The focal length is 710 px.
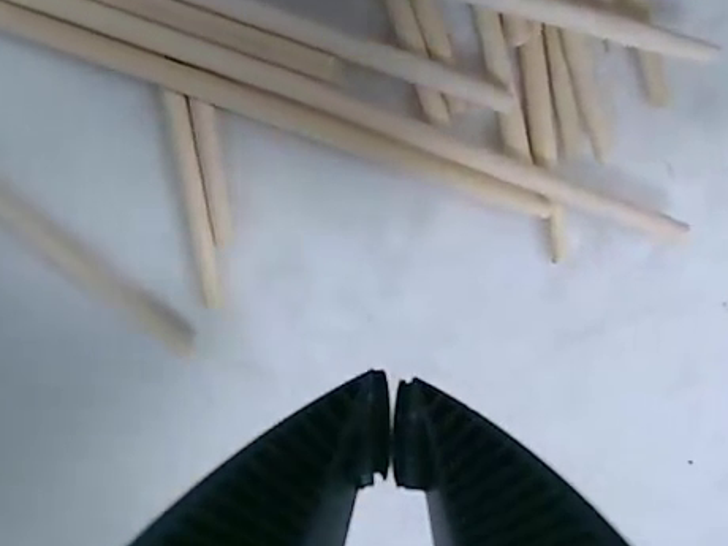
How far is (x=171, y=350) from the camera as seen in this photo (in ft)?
0.577

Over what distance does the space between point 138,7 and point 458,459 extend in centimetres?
11.0

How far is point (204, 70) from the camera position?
0.510ft

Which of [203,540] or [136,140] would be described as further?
[136,140]

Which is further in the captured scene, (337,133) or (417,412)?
(337,133)

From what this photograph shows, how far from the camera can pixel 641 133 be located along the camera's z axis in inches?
6.46

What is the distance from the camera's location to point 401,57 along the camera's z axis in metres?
0.156

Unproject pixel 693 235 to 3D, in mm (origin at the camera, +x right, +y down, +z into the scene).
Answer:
(80, -9, 168)

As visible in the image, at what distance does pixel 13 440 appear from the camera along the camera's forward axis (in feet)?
0.593

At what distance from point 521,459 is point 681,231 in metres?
0.088

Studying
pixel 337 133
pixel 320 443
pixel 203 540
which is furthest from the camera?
pixel 337 133

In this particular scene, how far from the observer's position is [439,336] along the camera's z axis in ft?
0.571

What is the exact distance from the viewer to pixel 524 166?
6.33 inches

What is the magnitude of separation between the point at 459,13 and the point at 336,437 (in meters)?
0.097

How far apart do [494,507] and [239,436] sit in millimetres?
97

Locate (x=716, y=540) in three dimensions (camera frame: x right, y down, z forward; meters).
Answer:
(0.095, 0.073, 0.183)

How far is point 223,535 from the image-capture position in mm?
94
